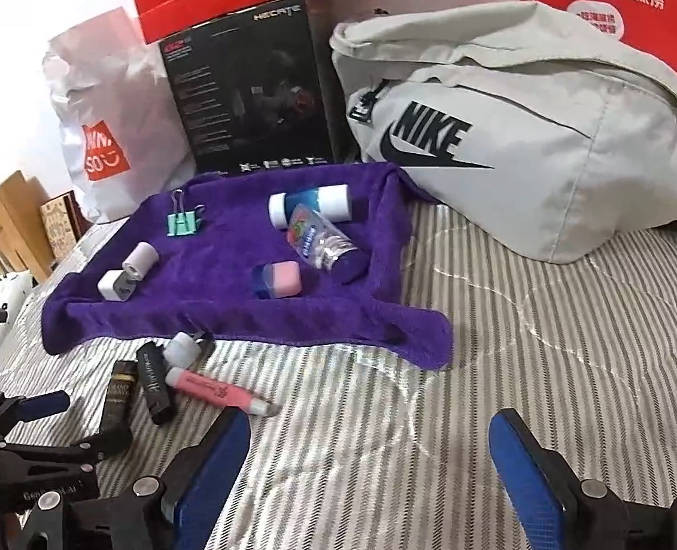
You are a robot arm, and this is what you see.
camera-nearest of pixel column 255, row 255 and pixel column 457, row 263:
pixel column 457, row 263
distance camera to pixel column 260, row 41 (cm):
36
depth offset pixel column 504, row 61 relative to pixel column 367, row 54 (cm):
-8
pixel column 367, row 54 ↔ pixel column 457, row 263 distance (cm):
23
